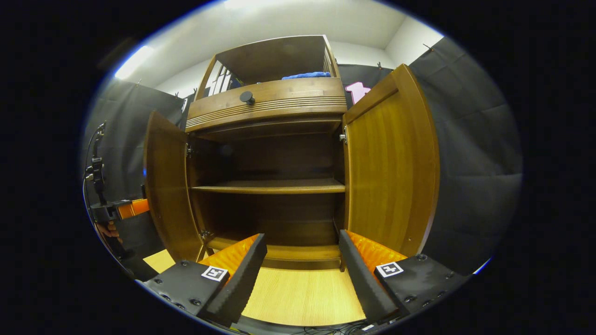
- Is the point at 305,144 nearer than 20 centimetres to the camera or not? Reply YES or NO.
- NO
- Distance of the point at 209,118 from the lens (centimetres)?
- about 19.0 centimetres
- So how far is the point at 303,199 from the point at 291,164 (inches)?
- about 4.2 inches
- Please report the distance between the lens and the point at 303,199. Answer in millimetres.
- about 375 millimetres
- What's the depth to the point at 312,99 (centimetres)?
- about 17.8 centimetres
